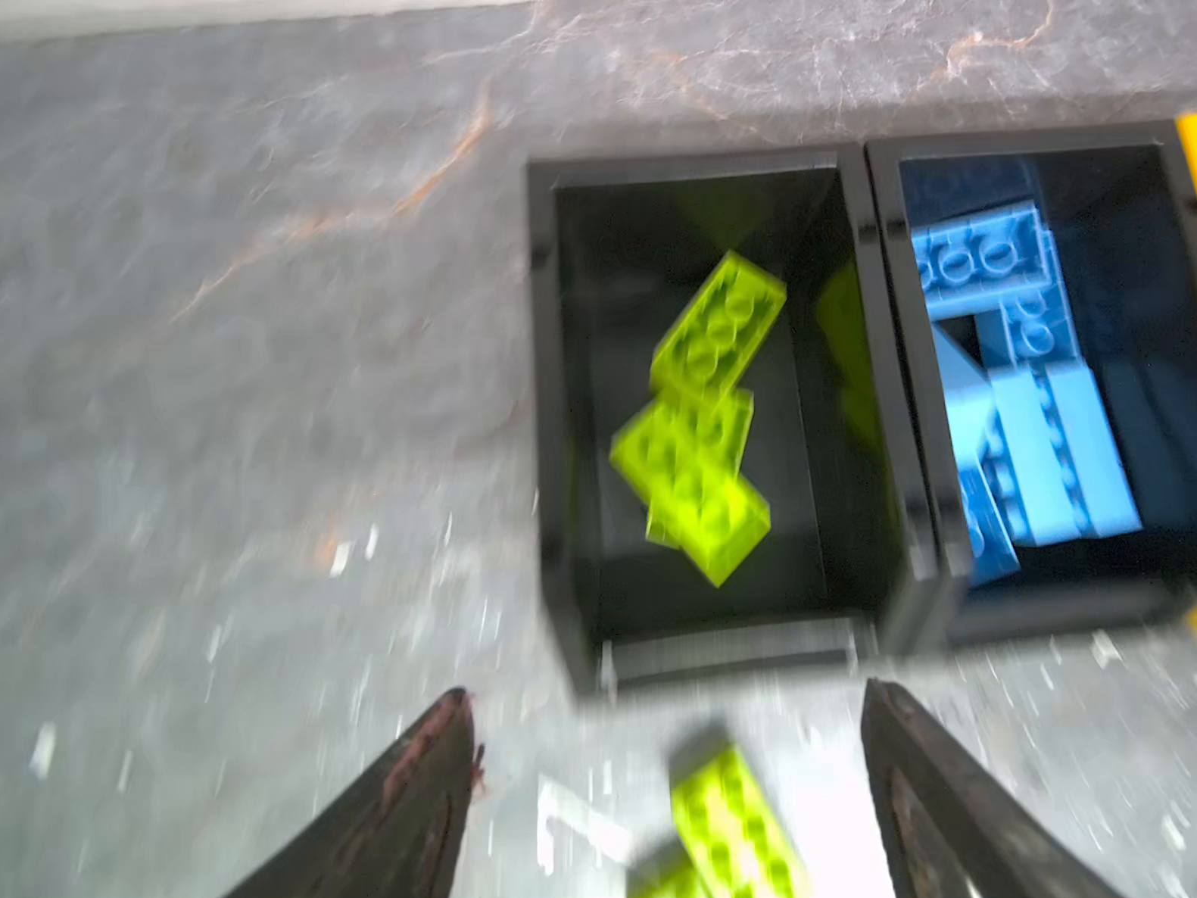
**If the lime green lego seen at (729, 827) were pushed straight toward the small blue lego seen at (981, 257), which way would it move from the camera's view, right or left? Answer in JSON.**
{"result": "right"}

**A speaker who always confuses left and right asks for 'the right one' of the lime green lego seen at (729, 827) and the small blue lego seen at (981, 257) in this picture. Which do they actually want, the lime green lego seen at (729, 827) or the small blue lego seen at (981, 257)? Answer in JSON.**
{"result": "the lime green lego"}

